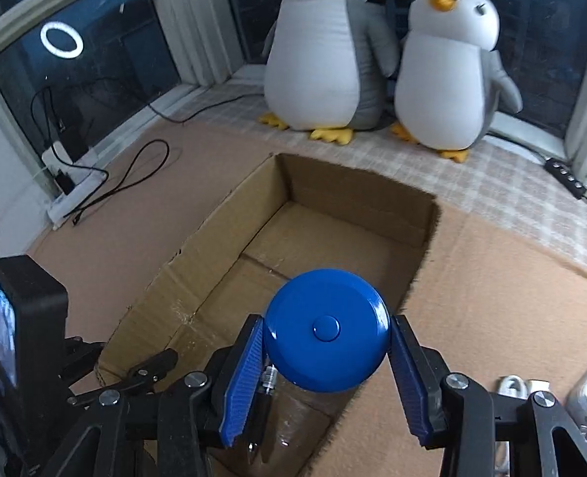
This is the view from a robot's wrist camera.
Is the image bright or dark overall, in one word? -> Bright
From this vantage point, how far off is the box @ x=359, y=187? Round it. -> around 26 cm
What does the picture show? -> A black and blue gripper holds a round blue object over an open cardboard box, with two penguin plush toys by a window behind it.
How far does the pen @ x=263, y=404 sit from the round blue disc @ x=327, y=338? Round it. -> around 12 cm
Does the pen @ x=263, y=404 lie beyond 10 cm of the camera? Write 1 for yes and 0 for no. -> 1
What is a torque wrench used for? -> It is used to tighten bolts or nuts to a set amount of torque.
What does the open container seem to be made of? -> It seems to be made of brown cardboard.
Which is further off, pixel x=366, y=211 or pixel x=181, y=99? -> pixel x=181, y=99
